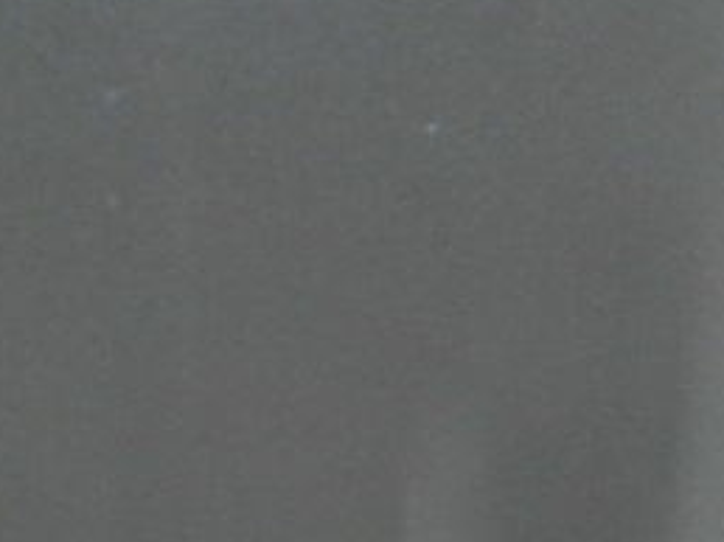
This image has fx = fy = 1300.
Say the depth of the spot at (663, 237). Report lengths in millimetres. 157
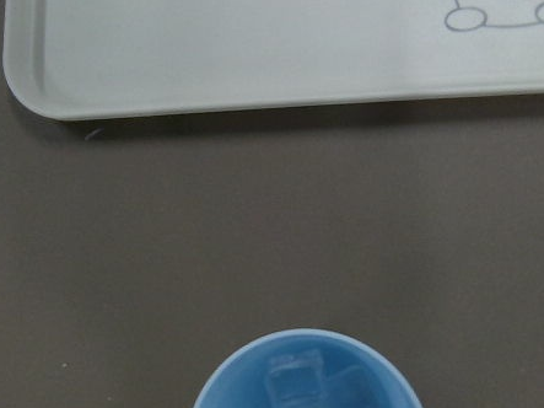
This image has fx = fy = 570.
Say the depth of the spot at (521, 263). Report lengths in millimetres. 252
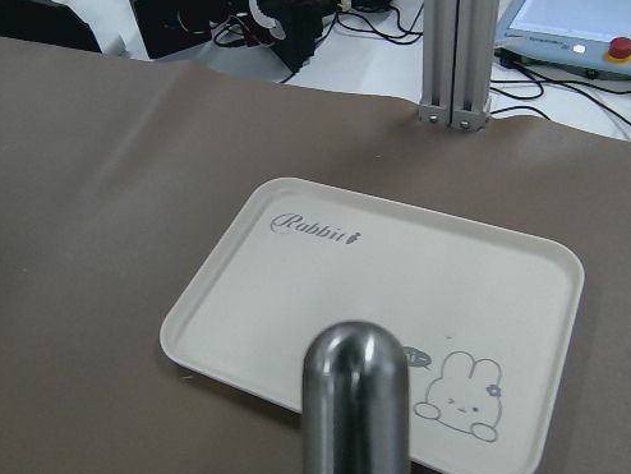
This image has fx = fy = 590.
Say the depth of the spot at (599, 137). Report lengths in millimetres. 591
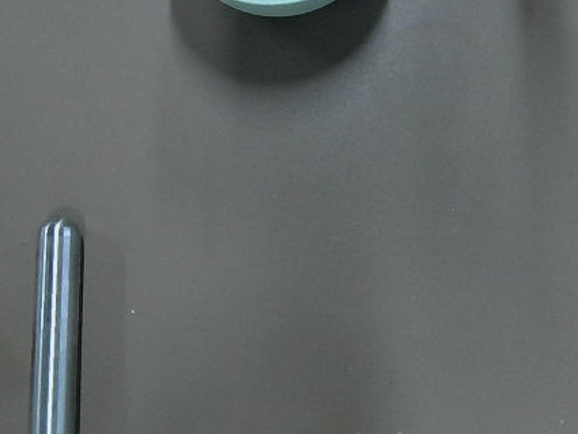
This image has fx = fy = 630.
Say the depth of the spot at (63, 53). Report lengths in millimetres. 392
